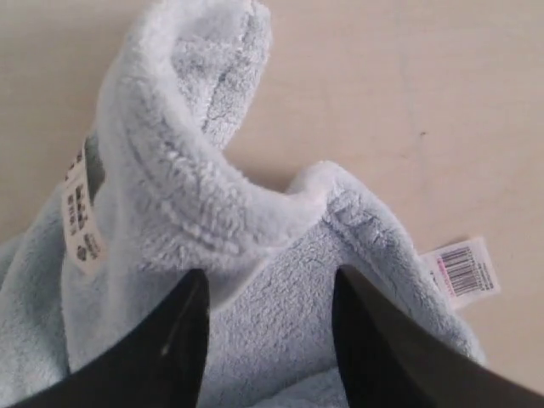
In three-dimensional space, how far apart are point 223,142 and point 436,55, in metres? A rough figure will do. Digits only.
0.10
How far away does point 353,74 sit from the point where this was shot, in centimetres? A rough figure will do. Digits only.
19
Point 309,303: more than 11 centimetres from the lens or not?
yes
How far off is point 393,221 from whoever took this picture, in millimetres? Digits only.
187
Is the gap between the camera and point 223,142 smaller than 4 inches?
no
